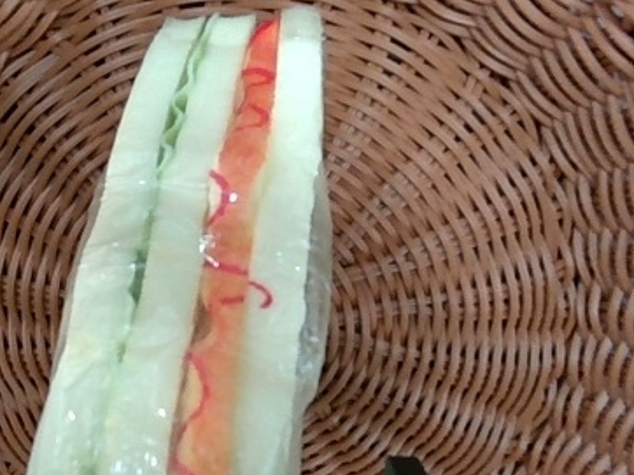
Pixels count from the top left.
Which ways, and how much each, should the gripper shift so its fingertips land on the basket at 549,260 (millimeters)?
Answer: right: 112 millimeters, up: 39 millimeters and forward: 61 millimeters
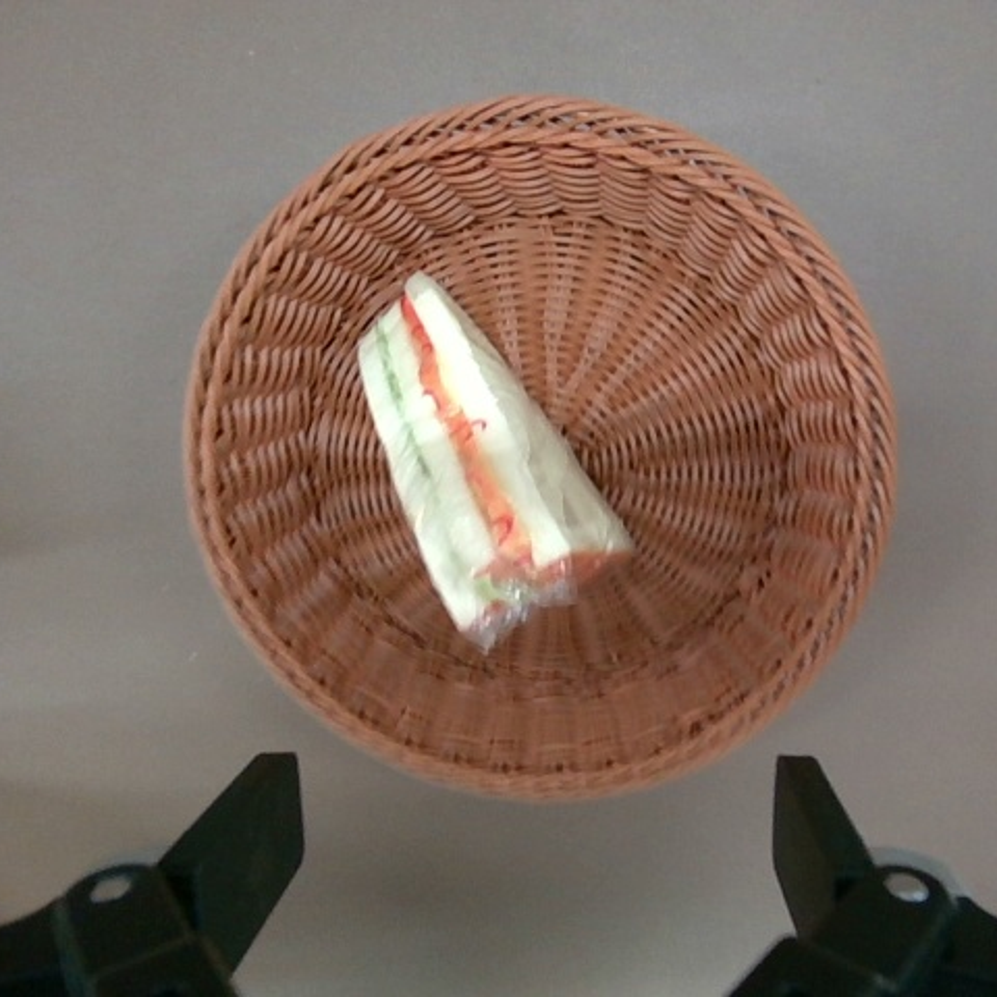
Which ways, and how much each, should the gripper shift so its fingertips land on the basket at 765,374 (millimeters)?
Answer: right: 86 millimeters, up: 78 millimeters and forward: 215 millimeters
